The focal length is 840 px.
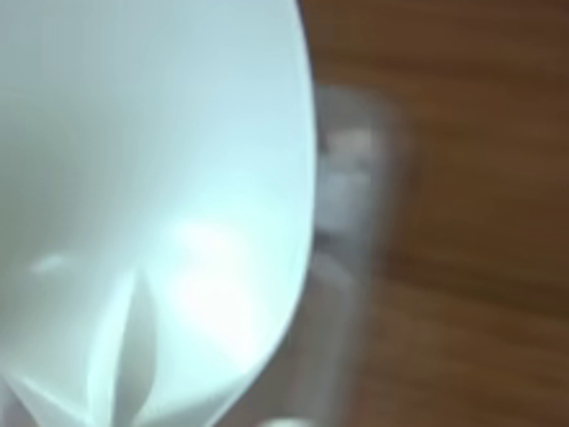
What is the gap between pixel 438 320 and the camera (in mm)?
330

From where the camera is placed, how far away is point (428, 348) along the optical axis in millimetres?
326

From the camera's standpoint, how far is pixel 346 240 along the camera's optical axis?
1.143ft

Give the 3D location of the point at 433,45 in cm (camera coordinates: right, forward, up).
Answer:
(6.0, 38.1, 7.0)

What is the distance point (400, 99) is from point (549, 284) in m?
0.098

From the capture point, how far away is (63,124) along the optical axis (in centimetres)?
12.9

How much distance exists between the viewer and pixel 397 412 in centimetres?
31.7

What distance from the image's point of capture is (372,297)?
33.7cm

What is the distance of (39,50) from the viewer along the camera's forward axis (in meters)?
0.128

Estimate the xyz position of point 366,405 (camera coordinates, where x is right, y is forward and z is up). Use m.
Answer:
(0.030, 0.320, -0.072)

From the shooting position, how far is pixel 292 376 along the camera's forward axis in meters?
0.328

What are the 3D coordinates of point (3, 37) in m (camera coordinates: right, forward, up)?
(-0.043, 0.127, 0.028)

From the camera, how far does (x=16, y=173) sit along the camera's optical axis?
12.8cm

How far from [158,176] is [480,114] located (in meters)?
0.253
